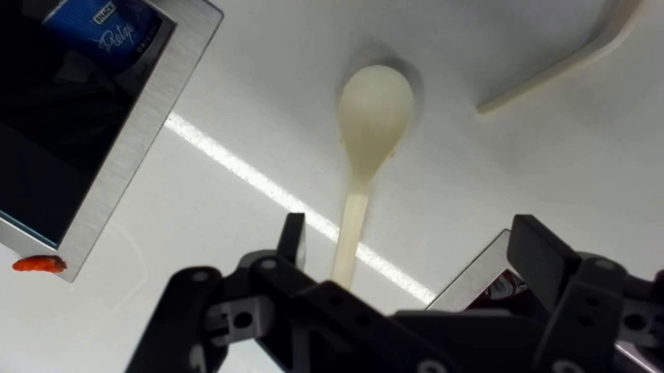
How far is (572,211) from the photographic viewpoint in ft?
0.66

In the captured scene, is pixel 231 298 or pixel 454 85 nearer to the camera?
pixel 231 298

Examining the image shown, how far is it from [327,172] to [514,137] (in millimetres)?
96

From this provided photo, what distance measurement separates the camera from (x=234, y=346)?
0.790ft

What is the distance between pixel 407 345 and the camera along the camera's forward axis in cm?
7.5

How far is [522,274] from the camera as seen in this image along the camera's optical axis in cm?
15.0

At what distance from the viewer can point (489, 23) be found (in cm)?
17.6

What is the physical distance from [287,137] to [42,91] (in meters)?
0.40

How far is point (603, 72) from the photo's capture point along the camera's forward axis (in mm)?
179

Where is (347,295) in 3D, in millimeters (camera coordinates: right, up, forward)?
(3, -26, 93)

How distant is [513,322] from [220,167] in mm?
160

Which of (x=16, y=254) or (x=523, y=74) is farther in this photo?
(x=16, y=254)

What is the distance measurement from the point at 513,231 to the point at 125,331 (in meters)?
0.24

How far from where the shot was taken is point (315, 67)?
0.19 meters

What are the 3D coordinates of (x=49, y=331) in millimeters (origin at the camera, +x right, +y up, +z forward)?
(-186, -93, 247)

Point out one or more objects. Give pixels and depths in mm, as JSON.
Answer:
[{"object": "tabletop", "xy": [249, 68], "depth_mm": 189}, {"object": "red corn snack", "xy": [39, 263], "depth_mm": 221}, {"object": "spoon", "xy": [375, 114], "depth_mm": 185}]

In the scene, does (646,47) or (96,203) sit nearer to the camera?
(646,47)

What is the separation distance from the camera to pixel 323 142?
19.8 centimetres
